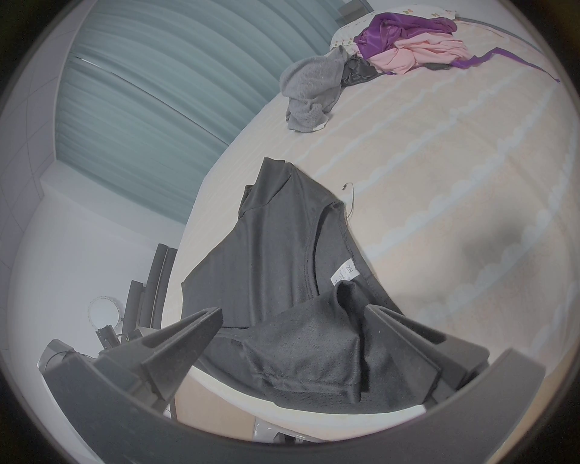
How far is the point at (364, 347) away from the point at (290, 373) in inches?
3.5 inches

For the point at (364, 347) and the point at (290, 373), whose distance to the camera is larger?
The point at (290, 373)

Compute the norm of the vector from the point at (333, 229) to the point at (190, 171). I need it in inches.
78.9 inches

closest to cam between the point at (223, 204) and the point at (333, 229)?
The point at (333, 229)

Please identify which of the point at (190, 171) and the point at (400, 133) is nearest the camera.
The point at (400, 133)

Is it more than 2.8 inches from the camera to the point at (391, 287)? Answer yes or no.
Yes

